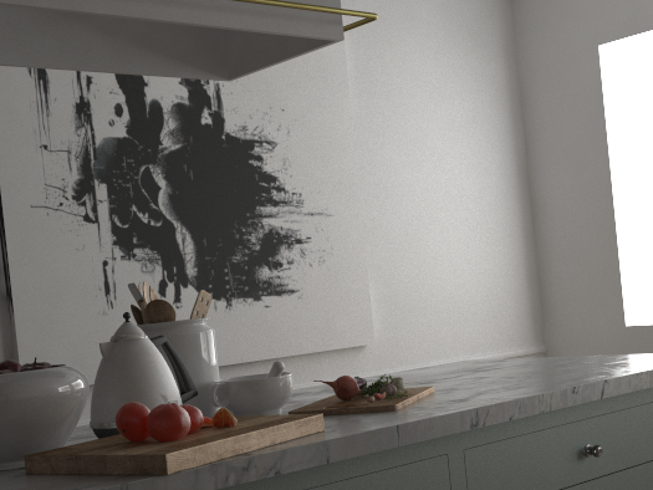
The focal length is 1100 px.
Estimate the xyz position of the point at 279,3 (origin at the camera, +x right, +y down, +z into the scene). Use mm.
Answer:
(-91, -465, 2166)

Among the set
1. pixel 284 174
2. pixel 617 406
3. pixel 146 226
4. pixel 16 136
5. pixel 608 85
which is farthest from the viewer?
pixel 608 85

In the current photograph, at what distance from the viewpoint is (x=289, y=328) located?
417 centimetres

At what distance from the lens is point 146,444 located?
5.43ft

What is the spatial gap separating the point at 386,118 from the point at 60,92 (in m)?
1.54

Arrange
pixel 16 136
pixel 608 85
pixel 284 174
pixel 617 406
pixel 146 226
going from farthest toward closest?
pixel 608 85 > pixel 284 174 > pixel 146 226 > pixel 16 136 > pixel 617 406

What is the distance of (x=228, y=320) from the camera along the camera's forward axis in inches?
157

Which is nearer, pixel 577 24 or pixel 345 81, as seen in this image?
pixel 345 81

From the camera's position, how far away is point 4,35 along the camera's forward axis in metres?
2.27

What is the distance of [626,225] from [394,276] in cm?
115

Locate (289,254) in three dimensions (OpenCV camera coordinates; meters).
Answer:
(-0.14, 0.04, 4.21)

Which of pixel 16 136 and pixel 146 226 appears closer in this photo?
pixel 16 136

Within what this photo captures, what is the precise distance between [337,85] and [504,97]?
1.10 metres

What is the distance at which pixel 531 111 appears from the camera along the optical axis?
5273 millimetres

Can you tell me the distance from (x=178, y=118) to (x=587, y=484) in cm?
217

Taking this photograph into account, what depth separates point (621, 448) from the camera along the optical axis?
2407 millimetres

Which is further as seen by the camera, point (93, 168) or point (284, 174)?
point (284, 174)

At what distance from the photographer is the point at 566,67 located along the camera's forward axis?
16.8 feet

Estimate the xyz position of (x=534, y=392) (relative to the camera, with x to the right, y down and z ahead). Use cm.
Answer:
(40, 29, 213)

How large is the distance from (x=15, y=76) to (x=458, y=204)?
2.14m

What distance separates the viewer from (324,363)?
4.32 meters

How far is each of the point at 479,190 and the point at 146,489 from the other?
3.72 metres

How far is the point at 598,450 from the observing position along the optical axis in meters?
2.30
